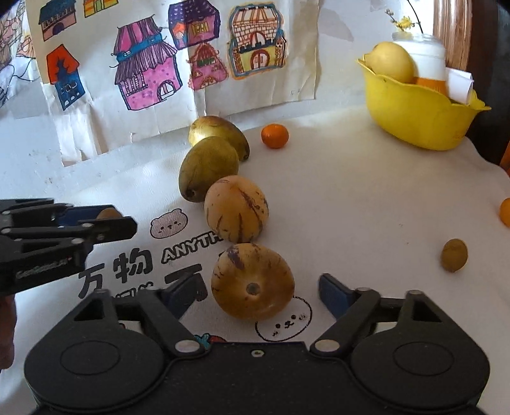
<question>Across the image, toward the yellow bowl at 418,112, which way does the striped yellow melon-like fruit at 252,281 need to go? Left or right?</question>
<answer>right</answer>
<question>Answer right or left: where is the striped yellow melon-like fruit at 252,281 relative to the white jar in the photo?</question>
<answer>left</answer>
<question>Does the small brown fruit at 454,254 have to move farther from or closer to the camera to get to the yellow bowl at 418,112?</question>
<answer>farther</answer>
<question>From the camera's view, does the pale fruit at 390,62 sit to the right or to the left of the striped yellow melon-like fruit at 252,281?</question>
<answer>right</answer>
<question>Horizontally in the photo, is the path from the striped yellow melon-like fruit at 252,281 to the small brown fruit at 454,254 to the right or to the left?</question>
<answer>right</answer>
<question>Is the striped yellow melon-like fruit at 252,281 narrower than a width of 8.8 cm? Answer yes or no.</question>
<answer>yes</answer>
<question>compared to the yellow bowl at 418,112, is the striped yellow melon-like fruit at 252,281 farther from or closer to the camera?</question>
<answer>closer</answer>
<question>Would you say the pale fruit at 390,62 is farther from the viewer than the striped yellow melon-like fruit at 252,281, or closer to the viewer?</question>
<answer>farther</answer>
